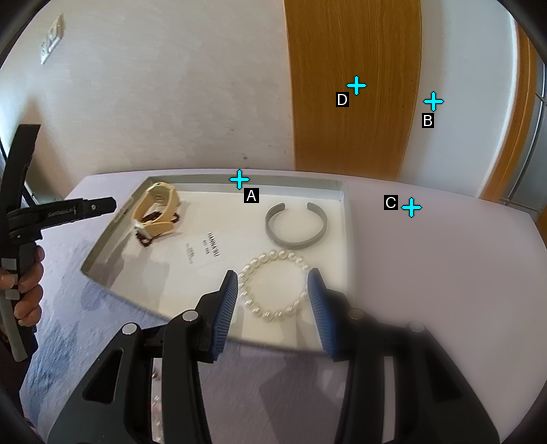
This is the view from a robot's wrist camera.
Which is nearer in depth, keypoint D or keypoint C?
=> Keypoint D
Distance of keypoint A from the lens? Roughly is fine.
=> 271 mm
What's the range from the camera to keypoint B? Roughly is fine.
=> 184 mm
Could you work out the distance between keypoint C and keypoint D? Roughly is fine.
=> 172 mm
